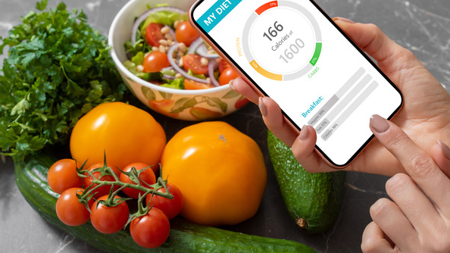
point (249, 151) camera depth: 0.512 meters
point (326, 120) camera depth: 0.450 meters
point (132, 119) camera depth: 0.518 meters
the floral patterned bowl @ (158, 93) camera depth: 0.521 meters
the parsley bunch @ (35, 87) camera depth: 0.510 meters
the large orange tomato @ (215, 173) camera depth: 0.492 meters
